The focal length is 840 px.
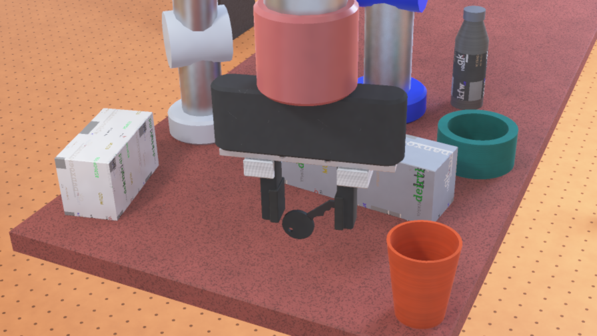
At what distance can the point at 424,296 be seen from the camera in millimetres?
766

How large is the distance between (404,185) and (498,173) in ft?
0.530

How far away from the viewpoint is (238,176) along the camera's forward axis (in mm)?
1052

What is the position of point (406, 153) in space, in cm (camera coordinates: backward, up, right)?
(-94.3, 1.7, 12.2)

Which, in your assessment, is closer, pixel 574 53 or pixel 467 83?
pixel 467 83

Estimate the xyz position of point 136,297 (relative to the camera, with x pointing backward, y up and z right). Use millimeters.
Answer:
(-2357, -364, -456)

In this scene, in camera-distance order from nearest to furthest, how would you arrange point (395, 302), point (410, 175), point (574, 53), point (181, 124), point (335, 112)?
point (335, 112), point (395, 302), point (410, 175), point (181, 124), point (574, 53)

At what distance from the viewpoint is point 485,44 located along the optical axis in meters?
1.160

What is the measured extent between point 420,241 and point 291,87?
0.996 feet

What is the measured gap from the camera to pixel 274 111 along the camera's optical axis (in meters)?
0.594

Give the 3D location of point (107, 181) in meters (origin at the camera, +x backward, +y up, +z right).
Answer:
(-0.942, -0.015, -0.215)

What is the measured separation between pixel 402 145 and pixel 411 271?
0.639ft

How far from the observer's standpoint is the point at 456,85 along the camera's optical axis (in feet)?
3.919

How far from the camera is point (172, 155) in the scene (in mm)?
1104

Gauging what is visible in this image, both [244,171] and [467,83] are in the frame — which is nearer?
[244,171]

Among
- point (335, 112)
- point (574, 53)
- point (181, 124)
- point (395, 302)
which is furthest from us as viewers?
point (574, 53)

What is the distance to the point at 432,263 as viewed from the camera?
0.742 meters

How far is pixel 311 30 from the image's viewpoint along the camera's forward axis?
1.763 feet

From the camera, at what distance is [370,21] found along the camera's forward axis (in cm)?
112.5

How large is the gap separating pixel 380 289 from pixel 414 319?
0.222 feet

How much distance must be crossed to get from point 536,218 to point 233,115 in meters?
2.223

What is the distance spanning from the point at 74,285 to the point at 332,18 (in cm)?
203.4

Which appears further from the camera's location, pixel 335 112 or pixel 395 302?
pixel 395 302
